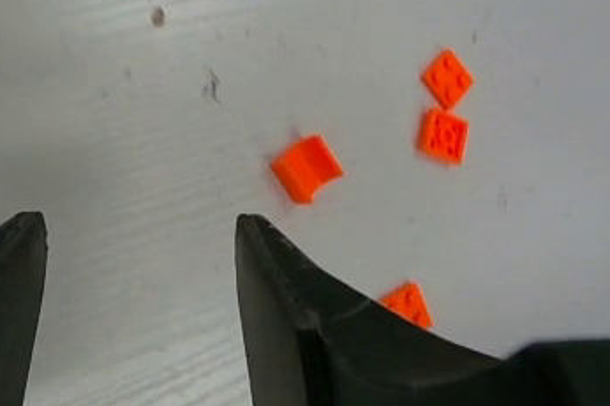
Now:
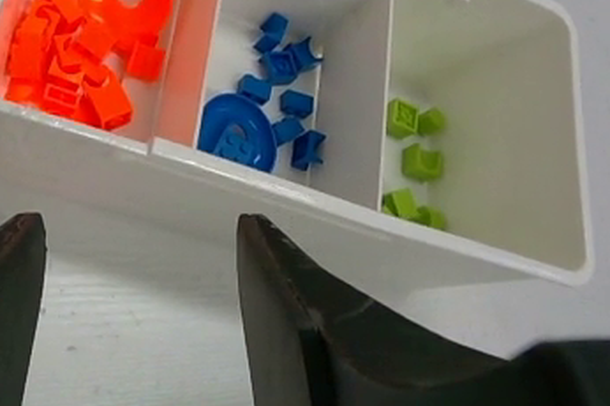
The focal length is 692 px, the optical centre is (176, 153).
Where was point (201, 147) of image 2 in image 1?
out of view
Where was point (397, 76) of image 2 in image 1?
out of view
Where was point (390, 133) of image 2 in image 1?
out of view
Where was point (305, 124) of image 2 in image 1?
out of view
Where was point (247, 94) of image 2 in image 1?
out of view
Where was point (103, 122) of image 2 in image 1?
out of view
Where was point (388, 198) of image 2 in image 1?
out of view
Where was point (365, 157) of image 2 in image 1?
out of view
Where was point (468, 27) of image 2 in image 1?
out of view
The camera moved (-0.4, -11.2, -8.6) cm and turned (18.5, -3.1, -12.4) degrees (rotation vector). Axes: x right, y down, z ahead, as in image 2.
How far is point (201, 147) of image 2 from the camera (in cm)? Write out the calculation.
In image 1: out of view, so can't triangulate
Depth by eye ≈ 32.3 cm
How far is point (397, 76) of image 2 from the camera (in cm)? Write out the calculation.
In image 1: out of view, so can't triangulate
Depth by eye ≈ 39.9 cm
